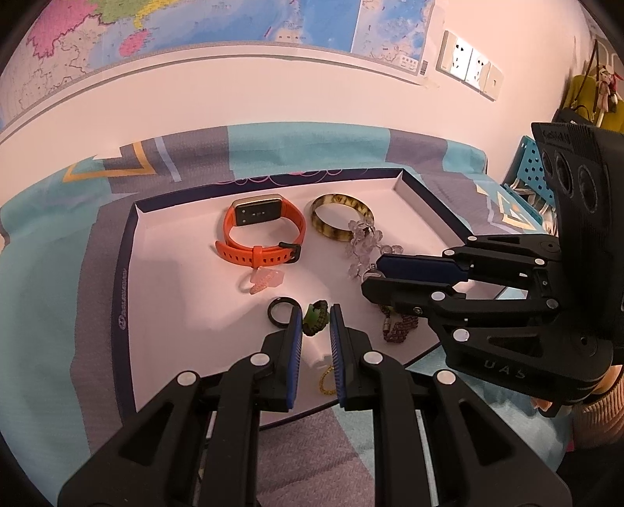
is the camera less than 80 cm away from pixel (445, 157)
a. No b. Yes

b

Where along the depth axis is pixel (232, 134), counting from the camera?
a. 25.7 cm b. 39.9 cm

a

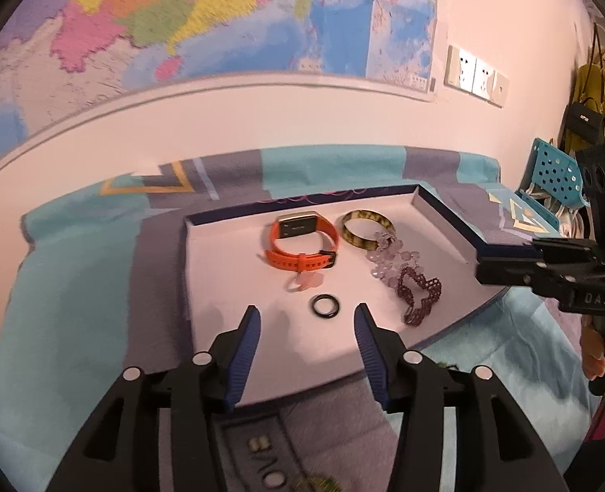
is the camera less than 19 cm away from pixel (111, 216)
a. No b. Yes

a

Where along the depth axis is pixel (343, 362), counting from the camera?
a. 7.3 cm b. 3.3 cm c. 15.9 cm d. 35.1 cm

c

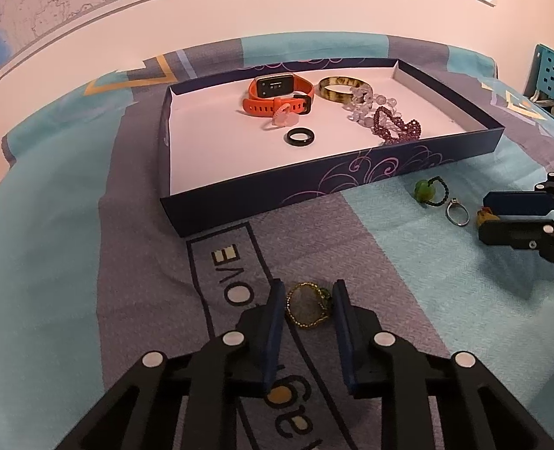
is the camera less than 10 cm away from pixel (113, 198)
a. No b. Yes

a

Where along the depth axis is pixel (251, 411), counting from the camera?
a. 15.3 cm b. 25.0 cm c. 9.3 cm d. 5.7 cm

c

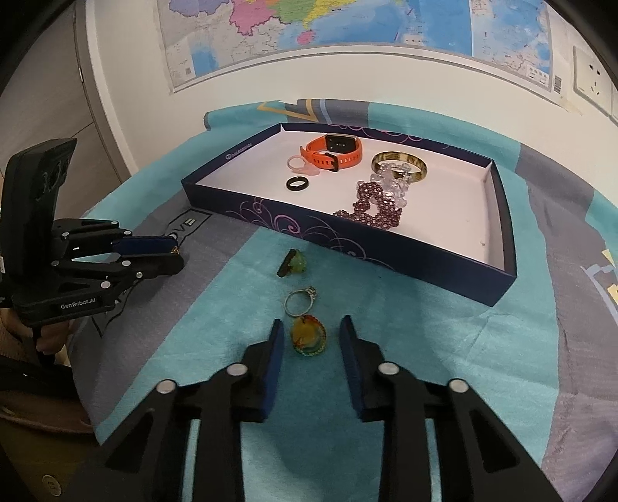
is the camera less than 15 cm away from pixel (238, 173)
a. Yes b. No

b

Where along the depth axis is pixel (134, 197), counting from the camera?
a. 8.6 cm b. 15.9 cm c. 29.4 cm

c

